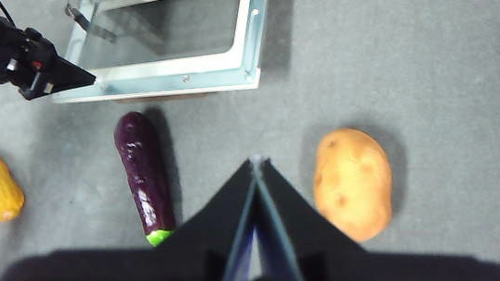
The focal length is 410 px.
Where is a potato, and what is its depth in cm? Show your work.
Location: (354, 175)
Edges: (314, 184), (391, 184)
Apparent size = 391 - 314 = 77 px
Physical size ~ 6.3 cm
Depth = focal length * physical size / apparent size = 410 * 6.3 / 77 = 33.5 cm
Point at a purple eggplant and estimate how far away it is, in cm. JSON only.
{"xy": [136, 138], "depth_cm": 46.9}
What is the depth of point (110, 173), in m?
0.516
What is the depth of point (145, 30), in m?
0.568
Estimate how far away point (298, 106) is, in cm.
43.4
